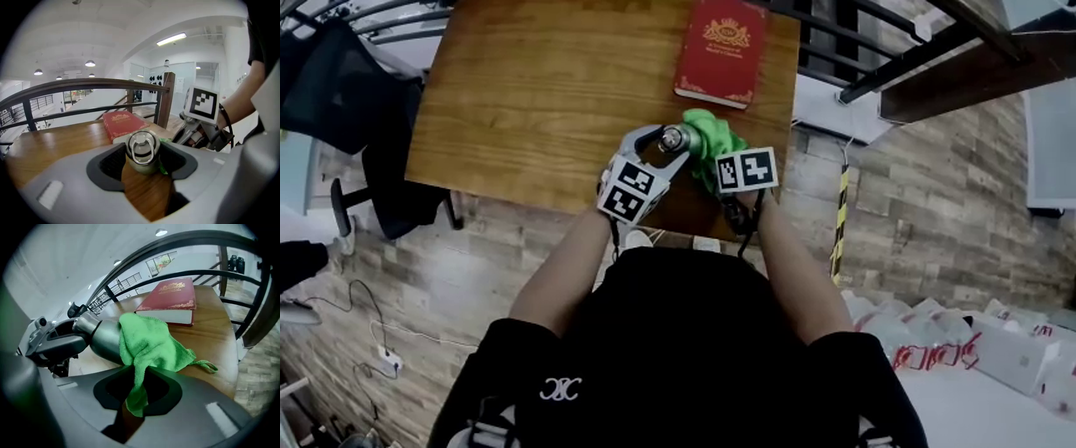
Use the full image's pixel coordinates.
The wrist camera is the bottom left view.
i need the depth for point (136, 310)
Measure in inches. 7.8
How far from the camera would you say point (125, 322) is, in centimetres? 11.3
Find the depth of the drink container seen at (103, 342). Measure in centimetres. 10.5
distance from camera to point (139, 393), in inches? 3.4
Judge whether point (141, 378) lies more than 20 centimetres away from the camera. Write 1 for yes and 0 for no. 0
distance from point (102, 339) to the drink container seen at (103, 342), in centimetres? 0.5
